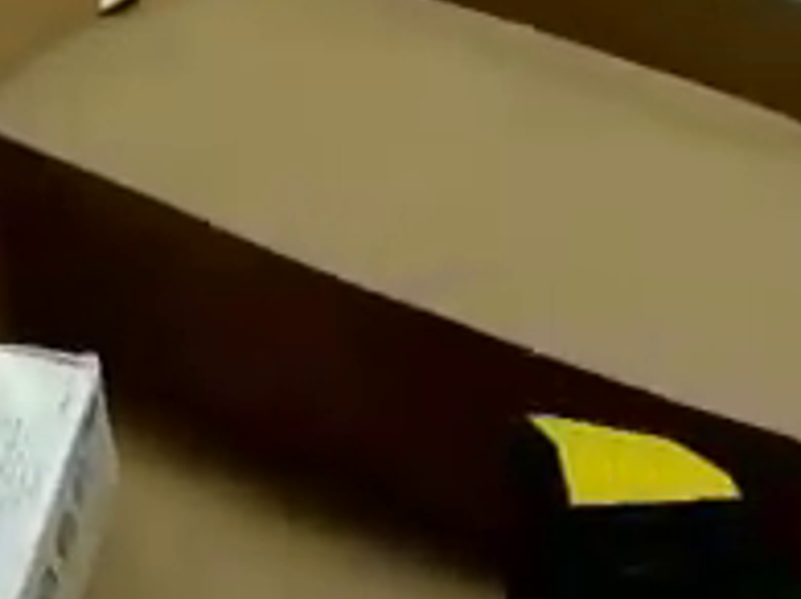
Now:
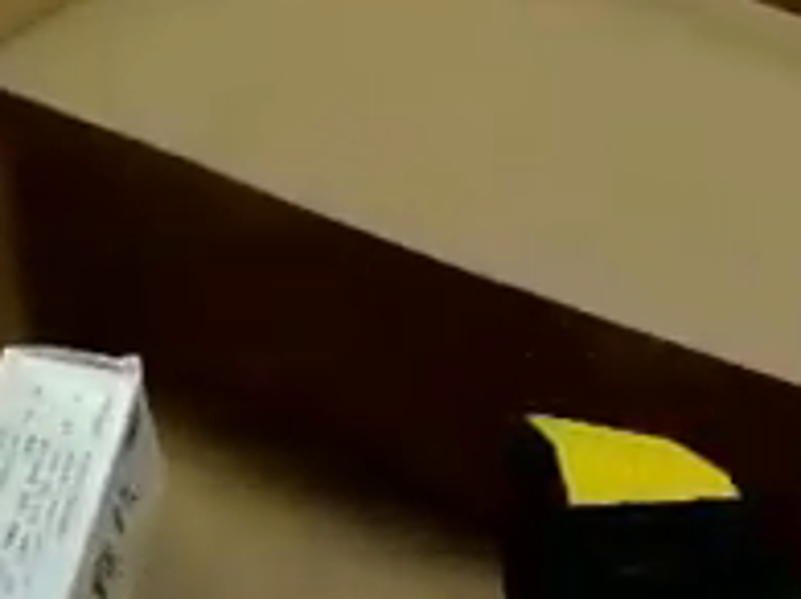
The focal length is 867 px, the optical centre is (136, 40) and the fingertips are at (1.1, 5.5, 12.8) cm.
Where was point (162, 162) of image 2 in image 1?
[132, 199]
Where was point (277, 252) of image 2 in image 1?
[220, 273]
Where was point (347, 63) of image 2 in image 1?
[284, 118]
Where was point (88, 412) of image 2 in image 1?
[54, 398]
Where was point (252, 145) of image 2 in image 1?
[213, 187]
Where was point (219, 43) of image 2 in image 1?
[185, 100]
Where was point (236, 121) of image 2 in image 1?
[199, 167]
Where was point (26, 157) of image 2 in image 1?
[7, 189]
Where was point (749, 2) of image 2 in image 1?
[657, 73]
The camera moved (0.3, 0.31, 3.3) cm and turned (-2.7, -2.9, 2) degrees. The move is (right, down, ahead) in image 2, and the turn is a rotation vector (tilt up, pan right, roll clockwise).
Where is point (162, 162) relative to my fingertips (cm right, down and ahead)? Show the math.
Match in image 1: (132, 199)
Lens distortion: too large to triangulate
Depth: about 16.0 cm
Right of the camera = (x - centre x) * depth / focal length = (162 - 136) * 16.0 / 867 = 0.5 cm
Down from the camera = (y - centre y) * depth / focal length = (162 - 40) * 16.0 / 867 = 2.3 cm
From the fingertips = (right, down, depth) - fingertips = (0.5, 2.3, 16.0) - (1.1, 5.5, 12.8) = (-0.6, -3.2, 3.2) cm
Between the fingers? no
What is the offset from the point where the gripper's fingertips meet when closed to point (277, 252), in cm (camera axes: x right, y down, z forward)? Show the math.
Match in image 1: (220, 273)
Lens distortion: too large to triangulate
Depth: about 15.4 cm
Right of the camera: about 2.6 cm
Down from the camera: about 3.9 cm
From the fingertips = (right, down, depth) - fingertips = (2.6, 3.9, 15.4) - (1.1, 5.5, 12.8) = (1.5, -1.6, 2.6) cm
Between the fingers? no
